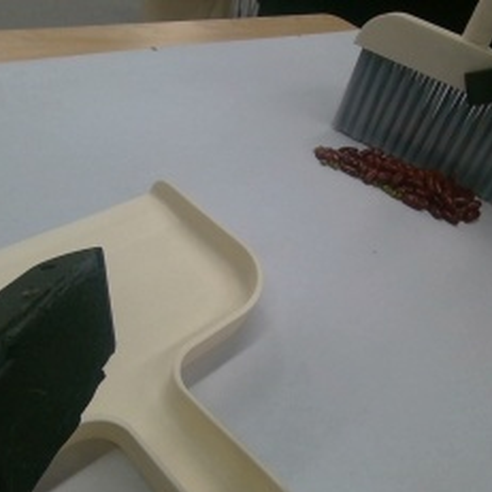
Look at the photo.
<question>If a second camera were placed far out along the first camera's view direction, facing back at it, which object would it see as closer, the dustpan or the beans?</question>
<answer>The beans</answer>
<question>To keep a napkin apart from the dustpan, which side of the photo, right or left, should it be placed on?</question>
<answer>Right</answer>
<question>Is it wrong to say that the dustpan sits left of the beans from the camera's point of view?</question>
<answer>No</answer>
